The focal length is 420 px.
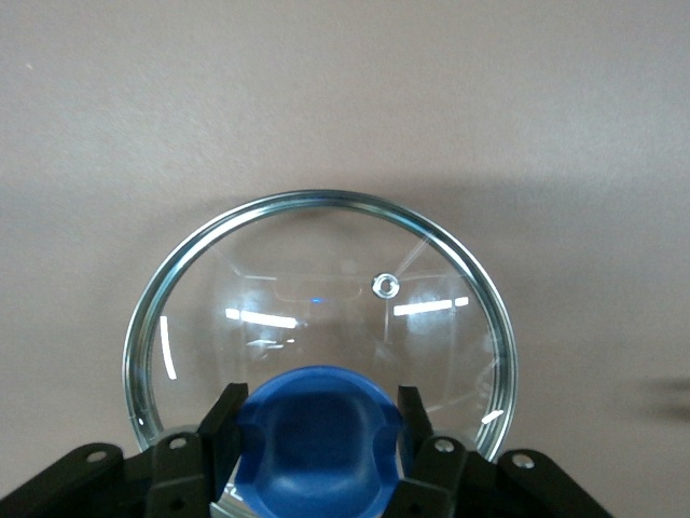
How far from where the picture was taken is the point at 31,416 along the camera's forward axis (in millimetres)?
241

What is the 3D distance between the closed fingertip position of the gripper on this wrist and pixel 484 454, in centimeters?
8.3

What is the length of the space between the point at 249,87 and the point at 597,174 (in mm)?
196

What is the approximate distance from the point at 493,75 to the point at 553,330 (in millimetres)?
152

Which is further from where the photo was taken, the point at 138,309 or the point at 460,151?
the point at 460,151

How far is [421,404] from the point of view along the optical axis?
5.61 inches

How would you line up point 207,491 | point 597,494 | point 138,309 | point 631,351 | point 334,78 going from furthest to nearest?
1. point 597,494
2. point 631,351
3. point 334,78
4. point 138,309
5. point 207,491

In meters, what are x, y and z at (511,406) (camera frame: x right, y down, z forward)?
(0.074, 0.065, 0.188)

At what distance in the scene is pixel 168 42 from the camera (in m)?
0.205

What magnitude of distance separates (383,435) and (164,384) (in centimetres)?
15.8

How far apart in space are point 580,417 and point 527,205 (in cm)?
14.4

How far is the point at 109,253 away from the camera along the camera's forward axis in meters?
0.224

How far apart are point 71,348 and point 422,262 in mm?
202

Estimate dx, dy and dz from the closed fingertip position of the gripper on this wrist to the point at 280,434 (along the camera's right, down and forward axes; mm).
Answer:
(-12, -5, -24)

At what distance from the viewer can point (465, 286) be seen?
0.213m

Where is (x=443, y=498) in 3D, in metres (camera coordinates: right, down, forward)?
(0.020, 0.049, 0.087)

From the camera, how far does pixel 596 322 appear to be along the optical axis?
0.254m

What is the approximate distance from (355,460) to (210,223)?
4.25 inches

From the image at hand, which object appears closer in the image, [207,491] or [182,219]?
[207,491]

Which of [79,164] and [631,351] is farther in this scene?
[631,351]

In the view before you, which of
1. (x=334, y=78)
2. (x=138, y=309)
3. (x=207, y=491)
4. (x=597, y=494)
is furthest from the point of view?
(x=597, y=494)

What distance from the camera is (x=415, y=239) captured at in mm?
224

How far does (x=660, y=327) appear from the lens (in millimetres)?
258

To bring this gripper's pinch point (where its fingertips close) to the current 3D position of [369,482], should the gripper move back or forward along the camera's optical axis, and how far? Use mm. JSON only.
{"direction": "back", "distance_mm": 22}

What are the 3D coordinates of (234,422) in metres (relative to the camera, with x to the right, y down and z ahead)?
(-0.038, 0.053, 0.139)

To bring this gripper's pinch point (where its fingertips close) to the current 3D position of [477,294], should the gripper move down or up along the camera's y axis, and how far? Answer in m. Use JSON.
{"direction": "up", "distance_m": 0.049}

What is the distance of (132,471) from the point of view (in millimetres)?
108
